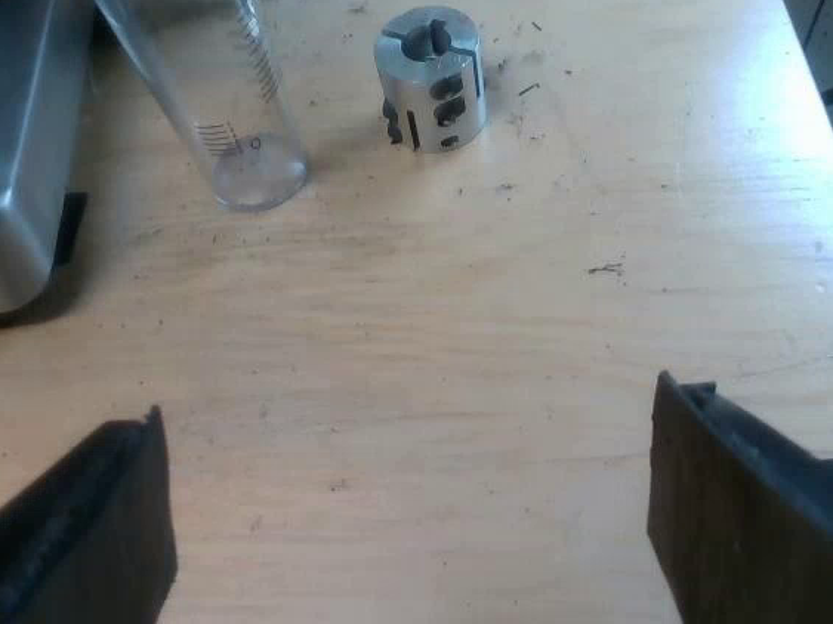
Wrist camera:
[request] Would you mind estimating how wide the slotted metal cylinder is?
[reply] About 38 mm.
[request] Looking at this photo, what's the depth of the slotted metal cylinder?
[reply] Around 330 mm.
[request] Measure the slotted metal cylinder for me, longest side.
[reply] Roughly 55 mm.
